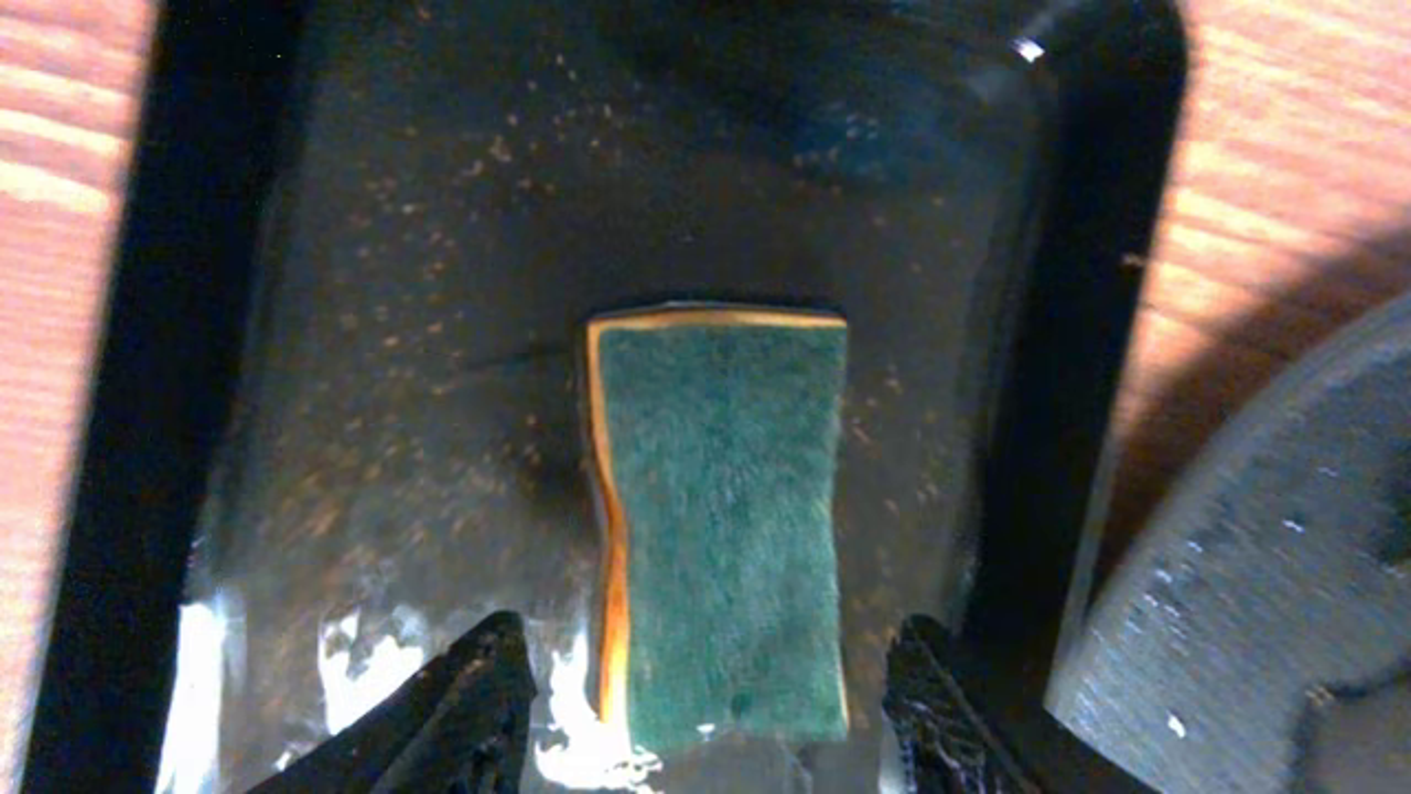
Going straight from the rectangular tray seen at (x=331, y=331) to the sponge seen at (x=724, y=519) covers 9.6 cm.
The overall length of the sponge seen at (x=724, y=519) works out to 8.8 cm.
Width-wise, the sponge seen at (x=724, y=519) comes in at 4.6 cm.
